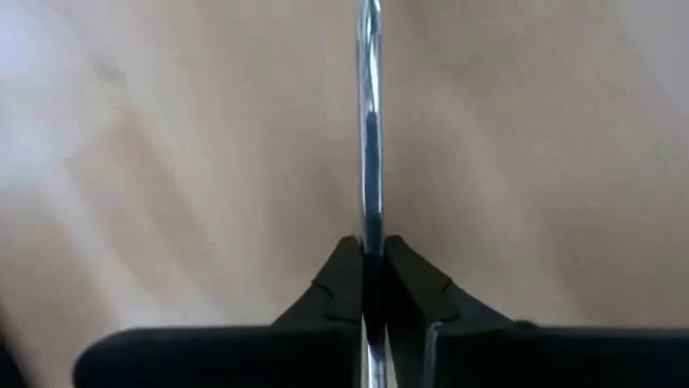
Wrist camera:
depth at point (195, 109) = 0.112 m.
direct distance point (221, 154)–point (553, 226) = 0.103 m.
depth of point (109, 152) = 0.119 m.
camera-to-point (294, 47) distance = 0.106 m.
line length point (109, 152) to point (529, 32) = 0.137 m.
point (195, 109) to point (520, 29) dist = 0.099 m.
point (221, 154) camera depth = 0.113 m.
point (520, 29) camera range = 0.096 m.
